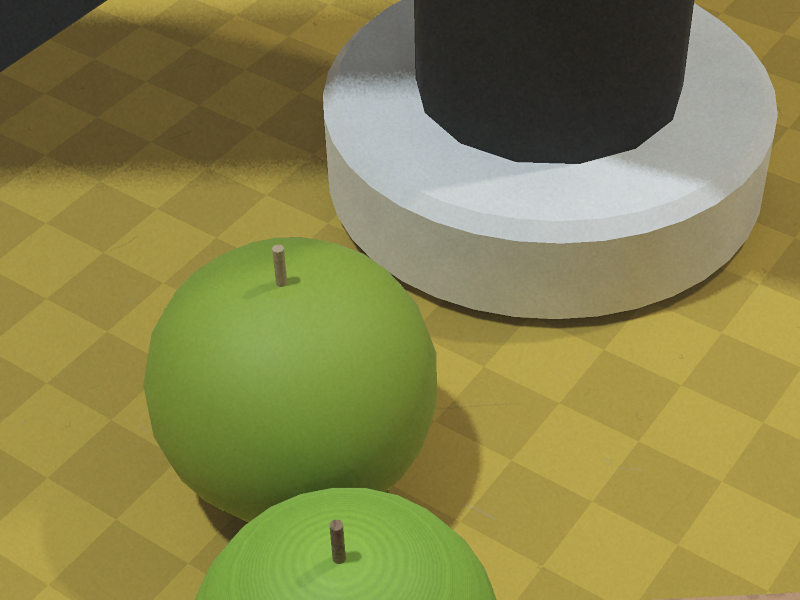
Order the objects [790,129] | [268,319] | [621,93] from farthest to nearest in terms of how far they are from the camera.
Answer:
[790,129], [621,93], [268,319]

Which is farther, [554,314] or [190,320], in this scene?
[554,314]

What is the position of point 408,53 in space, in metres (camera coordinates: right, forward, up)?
(0.002, 0.438, 0.071)

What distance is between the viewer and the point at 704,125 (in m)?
0.41

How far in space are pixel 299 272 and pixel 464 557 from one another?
0.250 feet

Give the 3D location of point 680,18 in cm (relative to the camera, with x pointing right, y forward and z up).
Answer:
(7.2, 38.7, 7.2)

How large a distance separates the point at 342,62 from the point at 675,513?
6.43 inches

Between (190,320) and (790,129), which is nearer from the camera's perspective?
(190,320)

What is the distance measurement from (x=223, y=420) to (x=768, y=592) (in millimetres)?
130

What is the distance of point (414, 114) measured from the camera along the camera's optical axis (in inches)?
16.41

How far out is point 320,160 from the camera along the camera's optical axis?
1.506ft

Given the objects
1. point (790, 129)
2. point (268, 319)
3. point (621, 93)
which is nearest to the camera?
point (268, 319)

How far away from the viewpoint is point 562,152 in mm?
397

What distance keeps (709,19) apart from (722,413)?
0.424 feet

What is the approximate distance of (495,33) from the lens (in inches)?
14.83

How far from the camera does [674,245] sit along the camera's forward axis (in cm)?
39.3

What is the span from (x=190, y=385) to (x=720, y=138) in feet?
0.55

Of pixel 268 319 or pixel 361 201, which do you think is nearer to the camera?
pixel 268 319

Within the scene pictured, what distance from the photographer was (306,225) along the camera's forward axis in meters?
0.44

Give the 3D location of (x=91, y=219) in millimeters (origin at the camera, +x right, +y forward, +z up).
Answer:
(-90, 442, 24)

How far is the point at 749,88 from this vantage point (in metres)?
0.42

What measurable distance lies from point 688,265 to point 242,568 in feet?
0.55

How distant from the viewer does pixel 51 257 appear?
0.43 m
